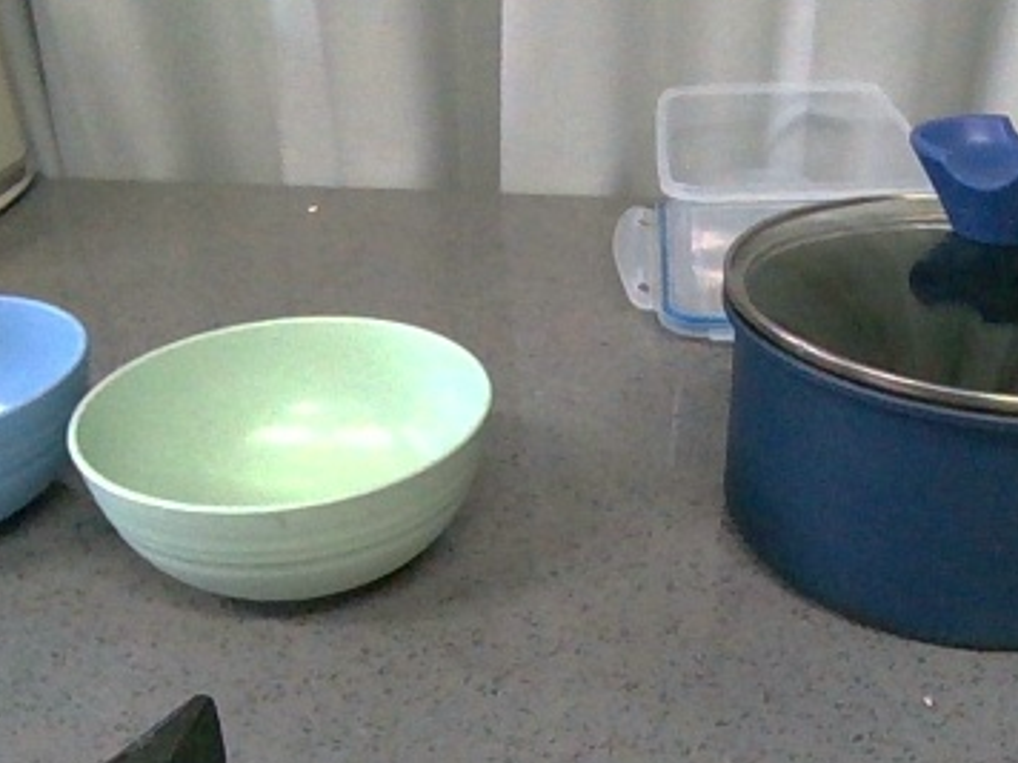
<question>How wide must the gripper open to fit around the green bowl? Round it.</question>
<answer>12 cm</answer>
